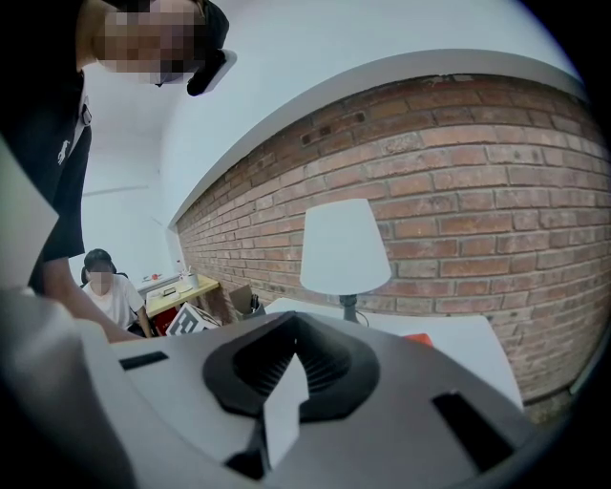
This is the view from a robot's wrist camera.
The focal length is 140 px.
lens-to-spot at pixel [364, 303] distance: 0.451 meters.
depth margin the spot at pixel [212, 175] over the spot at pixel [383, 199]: 0.275 meters.
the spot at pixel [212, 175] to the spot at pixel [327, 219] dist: 0.710 meters.
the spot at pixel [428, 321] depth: 0.318 meters.
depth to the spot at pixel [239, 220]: 0.737 meters.
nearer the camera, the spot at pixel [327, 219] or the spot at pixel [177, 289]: The spot at pixel [327, 219].
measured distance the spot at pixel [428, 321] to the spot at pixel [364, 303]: 0.210 meters.
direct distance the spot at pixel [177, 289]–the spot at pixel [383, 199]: 1.479 meters.
